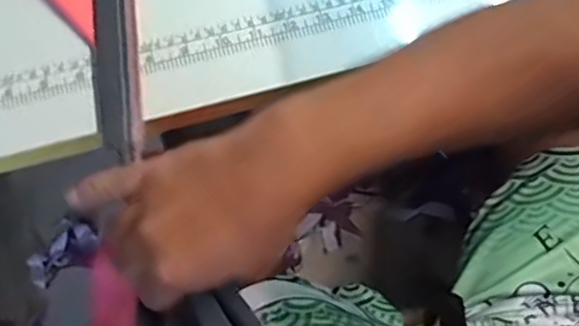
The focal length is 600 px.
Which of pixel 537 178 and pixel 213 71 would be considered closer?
pixel 213 71

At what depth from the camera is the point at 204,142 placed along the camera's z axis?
32.2 centimetres

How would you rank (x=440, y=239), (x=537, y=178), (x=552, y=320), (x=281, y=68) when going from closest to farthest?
1. (x=281, y=68)
2. (x=552, y=320)
3. (x=537, y=178)
4. (x=440, y=239)

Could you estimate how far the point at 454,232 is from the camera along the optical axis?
1099 mm

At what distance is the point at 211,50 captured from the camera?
0.432 meters

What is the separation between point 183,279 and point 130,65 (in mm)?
177

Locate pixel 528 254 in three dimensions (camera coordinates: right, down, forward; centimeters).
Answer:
(24.3, 9.2, 62.0)

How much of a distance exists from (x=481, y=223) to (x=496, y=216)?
24 mm

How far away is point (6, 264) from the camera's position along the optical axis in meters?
1.133

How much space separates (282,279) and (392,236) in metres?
0.509

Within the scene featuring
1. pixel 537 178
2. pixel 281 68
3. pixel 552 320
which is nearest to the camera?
pixel 281 68

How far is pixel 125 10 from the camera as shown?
16.85 inches

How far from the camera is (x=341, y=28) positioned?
437mm

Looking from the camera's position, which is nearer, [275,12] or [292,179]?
[292,179]

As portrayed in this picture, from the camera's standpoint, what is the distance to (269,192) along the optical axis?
12.16 inches

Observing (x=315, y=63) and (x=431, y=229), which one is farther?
(x=431, y=229)

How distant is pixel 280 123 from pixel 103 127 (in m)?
0.169

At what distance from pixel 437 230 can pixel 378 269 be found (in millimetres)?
129

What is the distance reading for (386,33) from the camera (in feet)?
1.448

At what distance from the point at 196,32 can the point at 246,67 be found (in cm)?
4.7

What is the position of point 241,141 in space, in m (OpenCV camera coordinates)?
(-0.025, -0.012, 0.310)

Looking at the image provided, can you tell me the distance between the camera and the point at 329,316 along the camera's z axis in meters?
0.623

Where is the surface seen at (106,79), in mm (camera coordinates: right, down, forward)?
(-129, -60, 422)
